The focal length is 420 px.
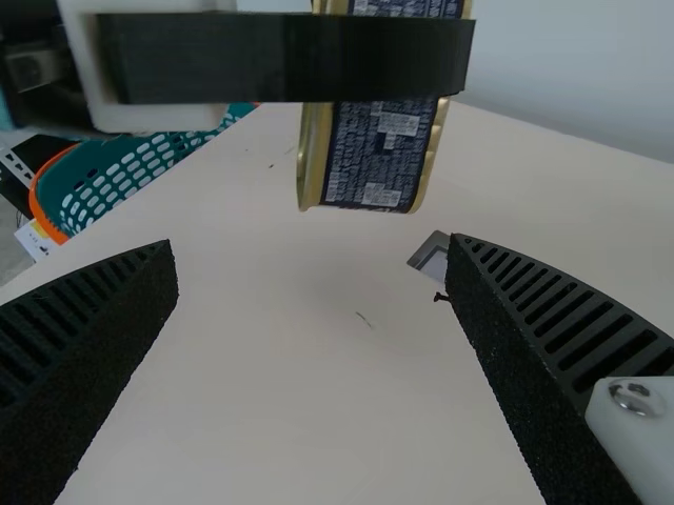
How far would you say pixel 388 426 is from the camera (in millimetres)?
309

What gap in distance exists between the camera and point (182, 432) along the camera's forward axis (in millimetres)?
336

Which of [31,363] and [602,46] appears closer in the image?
[31,363]

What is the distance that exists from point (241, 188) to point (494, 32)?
363 millimetres

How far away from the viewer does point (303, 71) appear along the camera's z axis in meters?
0.115

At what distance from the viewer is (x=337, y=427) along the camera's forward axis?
31.6cm

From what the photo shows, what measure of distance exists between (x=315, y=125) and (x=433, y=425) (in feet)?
0.794

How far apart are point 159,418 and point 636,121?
56.8 cm

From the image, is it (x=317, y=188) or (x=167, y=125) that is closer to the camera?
(x=167, y=125)

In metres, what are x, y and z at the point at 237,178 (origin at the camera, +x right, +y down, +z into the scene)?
(-0.129, -0.094, 0.531)

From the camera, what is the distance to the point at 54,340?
78 mm

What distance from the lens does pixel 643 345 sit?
7.3cm

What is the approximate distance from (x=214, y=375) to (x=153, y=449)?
0.239 ft

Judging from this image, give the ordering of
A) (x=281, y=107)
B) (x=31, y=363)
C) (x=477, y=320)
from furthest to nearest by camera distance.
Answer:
(x=281, y=107) > (x=477, y=320) > (x=31, y=363)

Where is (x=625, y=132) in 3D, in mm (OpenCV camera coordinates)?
(326, -136, 464)

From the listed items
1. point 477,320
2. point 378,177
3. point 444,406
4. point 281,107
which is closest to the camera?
point 477,320

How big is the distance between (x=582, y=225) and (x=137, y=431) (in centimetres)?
43.8

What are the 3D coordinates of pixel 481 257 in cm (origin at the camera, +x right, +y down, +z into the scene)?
(3.6, 0.1, 10.5)

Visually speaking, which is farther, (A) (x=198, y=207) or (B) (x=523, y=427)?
(A) (x=198, y=207)

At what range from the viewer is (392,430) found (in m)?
0.307

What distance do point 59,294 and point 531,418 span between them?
100mm

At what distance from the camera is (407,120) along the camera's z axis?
0.157 m

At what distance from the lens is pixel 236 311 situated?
40.0 centimetres
